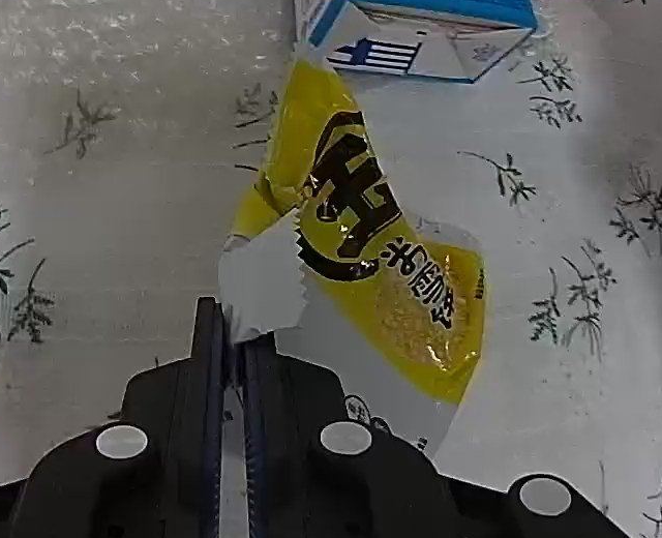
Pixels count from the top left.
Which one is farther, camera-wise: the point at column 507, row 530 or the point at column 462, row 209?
From the camera's viewpoint, the farther of the point at column 507, row 530 and the point at column 462, row 209 is the point at column 462, row 209.
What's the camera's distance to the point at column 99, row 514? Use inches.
The depth of the point at column 99, row 514 is 2.6 inches.
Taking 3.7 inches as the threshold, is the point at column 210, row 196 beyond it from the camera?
Yes
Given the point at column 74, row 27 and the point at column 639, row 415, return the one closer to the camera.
In the depth comparison of the point at column 74, row 27 and the point at column 639, row 415, the closer one is the point at column 74, row 27.
